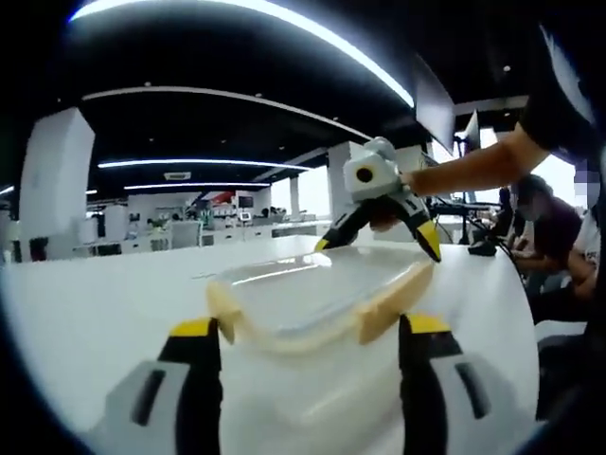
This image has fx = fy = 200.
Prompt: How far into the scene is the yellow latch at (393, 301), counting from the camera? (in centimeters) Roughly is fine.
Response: The depth is 10 centimeters.

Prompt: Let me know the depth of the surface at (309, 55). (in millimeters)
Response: Around 1774 millimeters.

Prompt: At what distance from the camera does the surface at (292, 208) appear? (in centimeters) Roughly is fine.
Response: Around 550 centimeters.

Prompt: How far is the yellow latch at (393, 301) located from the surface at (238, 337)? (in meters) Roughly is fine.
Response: Around 0.09 meters, point to point.

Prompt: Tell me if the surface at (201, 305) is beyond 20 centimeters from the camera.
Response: Yep

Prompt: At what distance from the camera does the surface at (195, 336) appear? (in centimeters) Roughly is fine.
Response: Maybe 7 centimeters.

